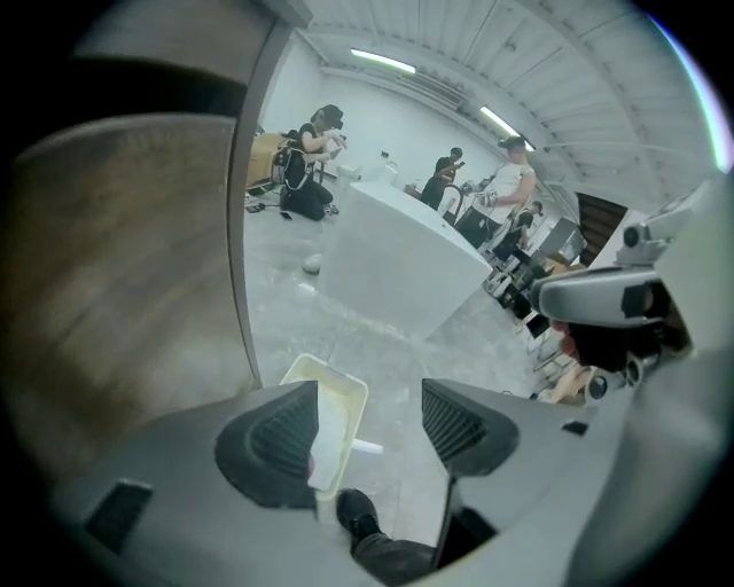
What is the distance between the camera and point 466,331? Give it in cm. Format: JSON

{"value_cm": 135.2}

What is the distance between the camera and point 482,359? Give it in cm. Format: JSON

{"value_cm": 118.0}

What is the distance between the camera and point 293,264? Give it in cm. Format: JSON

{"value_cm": 103.4}

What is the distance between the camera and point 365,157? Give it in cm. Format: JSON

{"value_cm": 354.2}

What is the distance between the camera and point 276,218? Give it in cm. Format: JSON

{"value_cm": 135.3}

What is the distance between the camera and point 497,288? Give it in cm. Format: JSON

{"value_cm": 238.9}

